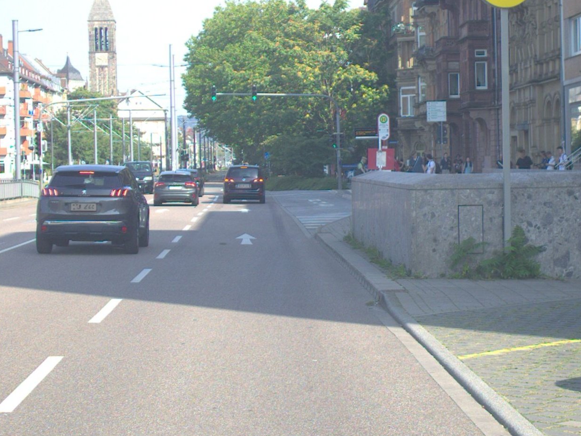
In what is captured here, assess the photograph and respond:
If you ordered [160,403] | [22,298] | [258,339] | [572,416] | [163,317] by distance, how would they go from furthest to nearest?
[22,298], [163,317], [258,339], [160,403], [572,416]

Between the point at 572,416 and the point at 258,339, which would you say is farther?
the point at 258,339

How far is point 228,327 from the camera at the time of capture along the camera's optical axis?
51.0 feet

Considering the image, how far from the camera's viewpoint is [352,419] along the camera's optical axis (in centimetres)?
979

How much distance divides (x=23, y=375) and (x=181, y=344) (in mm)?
2427

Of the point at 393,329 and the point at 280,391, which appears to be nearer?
the point at 280,391

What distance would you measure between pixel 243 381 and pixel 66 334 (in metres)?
3.79

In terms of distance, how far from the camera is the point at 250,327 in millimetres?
15594

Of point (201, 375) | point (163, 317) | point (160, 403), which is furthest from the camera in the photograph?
point (163, 317)

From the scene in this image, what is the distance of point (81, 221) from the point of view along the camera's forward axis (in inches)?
1105

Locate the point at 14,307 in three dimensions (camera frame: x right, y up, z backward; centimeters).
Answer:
(-302, -97, -1760)

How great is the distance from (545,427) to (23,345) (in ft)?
18.7

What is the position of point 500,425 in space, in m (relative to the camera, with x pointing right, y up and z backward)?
(1.23, -1.21, -9.49)

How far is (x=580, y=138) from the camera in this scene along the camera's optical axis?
66.3 m

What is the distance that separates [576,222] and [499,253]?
3.54 ft

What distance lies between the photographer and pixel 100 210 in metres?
27.9

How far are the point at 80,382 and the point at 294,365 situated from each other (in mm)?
1825

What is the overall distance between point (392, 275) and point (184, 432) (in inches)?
475

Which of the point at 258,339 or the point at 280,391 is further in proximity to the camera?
the point at 258,339

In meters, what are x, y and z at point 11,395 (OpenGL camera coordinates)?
(-1.86, -1.18, -10.78)

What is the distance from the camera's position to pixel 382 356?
42.6 ft

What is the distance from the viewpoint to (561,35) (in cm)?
6988

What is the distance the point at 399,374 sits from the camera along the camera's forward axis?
11.9 metres
